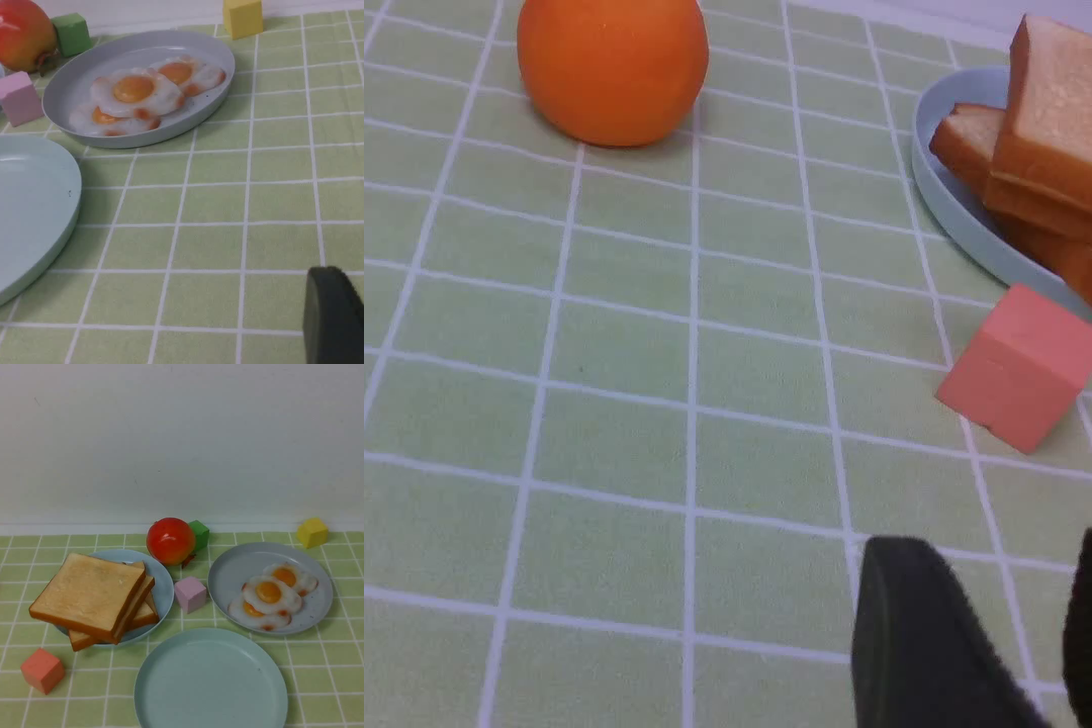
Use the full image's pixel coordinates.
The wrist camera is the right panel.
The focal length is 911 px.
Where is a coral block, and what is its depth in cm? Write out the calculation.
Position in the image: (1022, 366)
Opposite edges: (986, 428), (1063, 306)
Span in the image = sqrt((1063 - 986)^2 + (428 - 306)^2) = 144 px
Actual span ≈ 4.7 cm
Distance = focal length * actual span / span in the image = 911 * 4.7 / 144 = 29.7 cm
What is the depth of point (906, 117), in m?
0.46
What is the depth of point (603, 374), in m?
0.29
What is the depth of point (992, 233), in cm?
38.5
